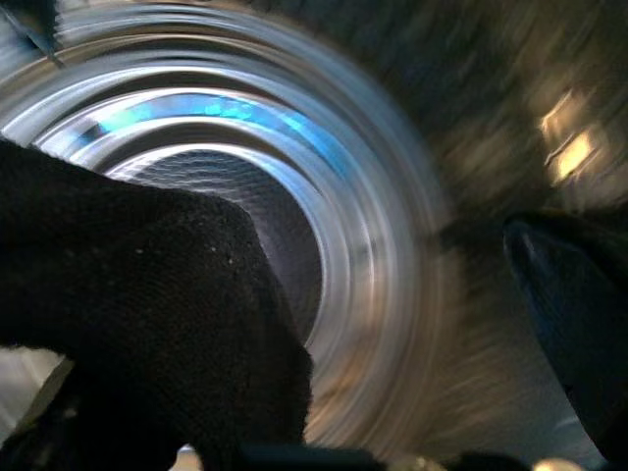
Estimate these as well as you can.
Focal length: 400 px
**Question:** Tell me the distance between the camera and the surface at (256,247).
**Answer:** Around 133 millimeters.

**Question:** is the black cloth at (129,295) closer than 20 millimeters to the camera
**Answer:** No.

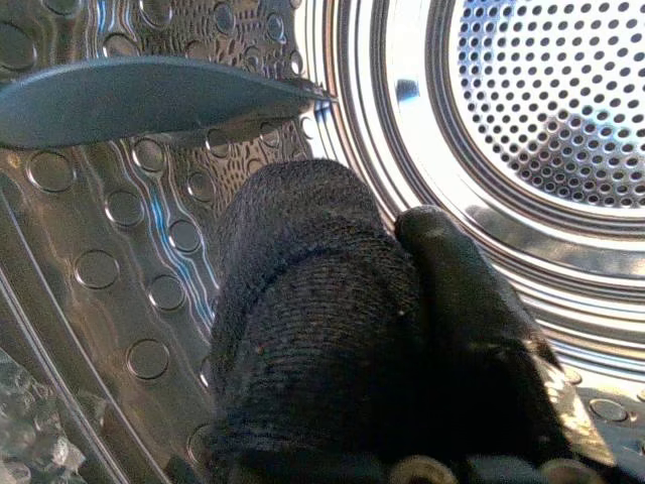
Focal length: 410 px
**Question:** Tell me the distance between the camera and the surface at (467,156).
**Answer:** Around 479 millimeters.

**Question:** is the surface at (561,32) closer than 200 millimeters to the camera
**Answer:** No.

